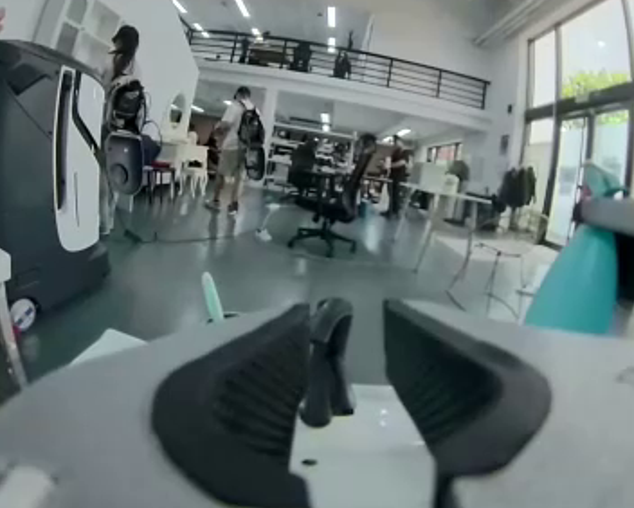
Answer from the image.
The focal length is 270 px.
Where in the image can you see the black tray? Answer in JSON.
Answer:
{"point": null}
